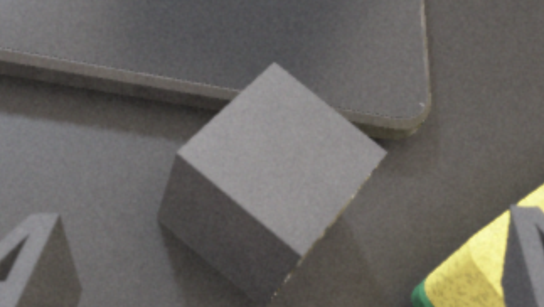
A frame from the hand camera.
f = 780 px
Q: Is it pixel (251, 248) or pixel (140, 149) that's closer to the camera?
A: pixel (251, 248)
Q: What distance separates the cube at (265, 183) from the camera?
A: 13.8 centimeters
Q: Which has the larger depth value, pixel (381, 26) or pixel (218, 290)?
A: pixel (381, 26)
